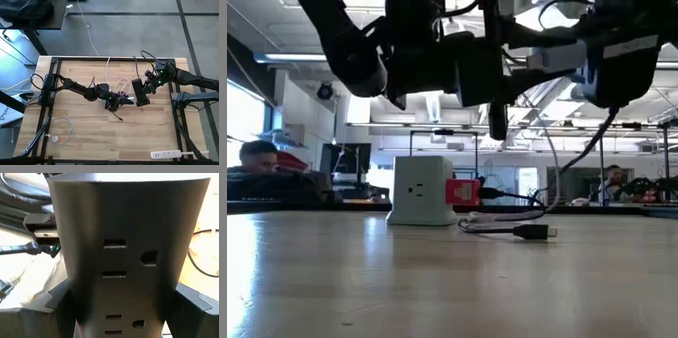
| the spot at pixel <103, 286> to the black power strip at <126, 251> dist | 2.0 cm |
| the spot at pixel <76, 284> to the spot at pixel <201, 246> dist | 28.6 cm |
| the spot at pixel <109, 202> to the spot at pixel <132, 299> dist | 4.5 cm |
